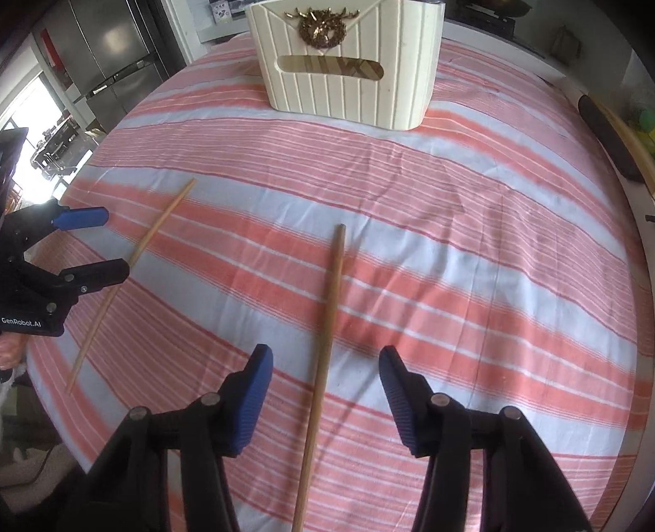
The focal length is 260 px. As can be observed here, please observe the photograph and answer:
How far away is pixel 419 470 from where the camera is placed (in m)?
0.096

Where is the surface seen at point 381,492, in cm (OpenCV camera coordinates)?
(2.9, 11.7, 9.2)

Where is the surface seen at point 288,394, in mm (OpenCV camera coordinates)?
(-20, 66, 120)

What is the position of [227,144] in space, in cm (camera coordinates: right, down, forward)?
(-9.3, -11.5, 20.9)

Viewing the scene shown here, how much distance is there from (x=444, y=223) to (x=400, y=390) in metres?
0.115

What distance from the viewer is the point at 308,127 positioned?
0.205 metres

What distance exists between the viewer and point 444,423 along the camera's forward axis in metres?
0.061

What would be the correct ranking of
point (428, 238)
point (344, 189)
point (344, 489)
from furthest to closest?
1. point (344, 189)
2. point (428, 238)
3. point (344, 489)

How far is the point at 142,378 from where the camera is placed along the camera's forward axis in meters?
0.124

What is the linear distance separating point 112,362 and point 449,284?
0.784 ft

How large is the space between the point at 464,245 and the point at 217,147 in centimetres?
22.5

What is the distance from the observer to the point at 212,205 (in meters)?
0.178

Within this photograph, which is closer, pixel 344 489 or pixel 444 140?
pixel 344 489

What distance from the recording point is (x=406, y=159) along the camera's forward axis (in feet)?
0.595

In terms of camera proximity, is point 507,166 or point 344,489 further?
point 507,166

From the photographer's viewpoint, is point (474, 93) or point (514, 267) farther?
point (474, 93)

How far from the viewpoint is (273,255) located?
0.155m

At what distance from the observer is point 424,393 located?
0.256 ft

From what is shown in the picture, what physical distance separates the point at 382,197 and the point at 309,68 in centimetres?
13.2

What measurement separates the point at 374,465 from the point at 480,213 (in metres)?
0.174

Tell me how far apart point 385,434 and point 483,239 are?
0.441ft

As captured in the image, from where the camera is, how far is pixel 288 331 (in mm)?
134

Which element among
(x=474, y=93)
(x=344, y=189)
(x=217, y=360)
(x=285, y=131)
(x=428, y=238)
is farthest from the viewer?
(x=474, y=93)
